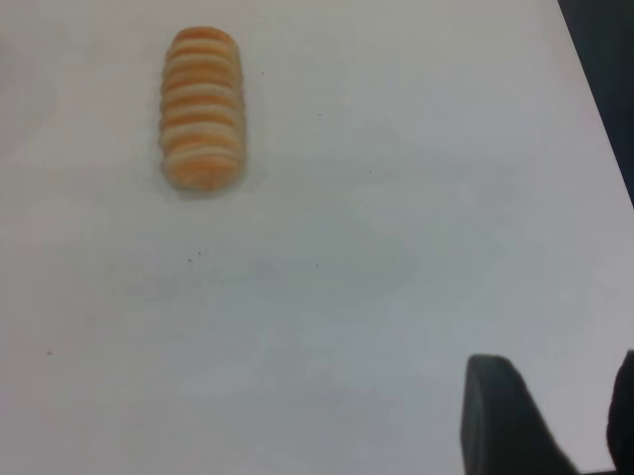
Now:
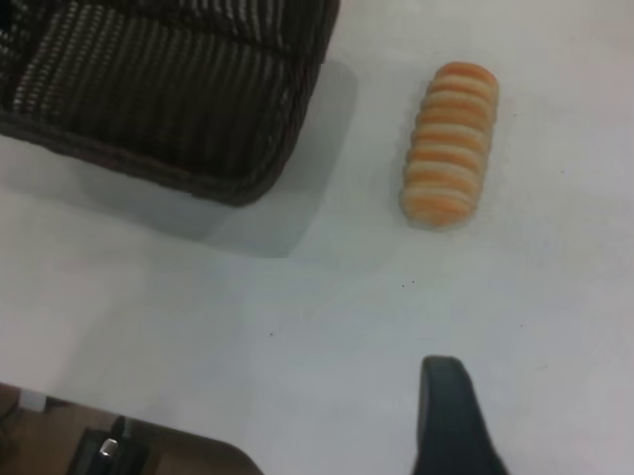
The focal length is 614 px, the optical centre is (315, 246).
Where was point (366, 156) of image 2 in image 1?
[120, 140]
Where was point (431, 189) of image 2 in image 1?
[192, 151]
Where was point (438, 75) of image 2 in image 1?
[173, 43]
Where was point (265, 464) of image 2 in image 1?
out of view
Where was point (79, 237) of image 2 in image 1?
out of view
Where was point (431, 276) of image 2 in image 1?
[217, 242]
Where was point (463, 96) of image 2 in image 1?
[202, 57]
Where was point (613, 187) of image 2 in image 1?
[366, 121]
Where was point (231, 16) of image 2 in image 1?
out of view
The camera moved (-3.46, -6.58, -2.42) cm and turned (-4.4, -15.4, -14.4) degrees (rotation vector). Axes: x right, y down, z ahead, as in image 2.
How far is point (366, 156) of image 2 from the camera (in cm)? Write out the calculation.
In image 1: (120, 140)
Lens distortion: small
Without the rotation = (120, 140) rotated by (4.4, 15.4, 14.4) degrees = (325, 72)
Shift in y = 72 - 156 = -84 px
Pixels from centre = 72 - 246 = -174 px
Depth = (focal length * move down - pixels from centre * move ahead) / shift = (614 * (-6.58) - (-174) * (-2.42)) / (-84) = (-4040.12 - 421.08) / (-84) = -4461.2 / (-84) = 53.1 cm
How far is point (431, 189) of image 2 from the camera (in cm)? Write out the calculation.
In image 1: (192, 151)
Lens distortion: small
Without the rotation = (192, 151) rotated by (4.4, 15.4, 14.4) degrees = (390, 97)
Shift in y = 97 - 189 = -92 px
Pixels from centre = 97 - 246 = -149 px
Depth = (focal length * move down - pixels from centre * move ahead) / shift = (614 * (-6.58) - (-149) * (-2.42)) / (-92) = (-4040.12 - 360.58) / (-92) = -4400.7 / (-92) = 47.8 cm
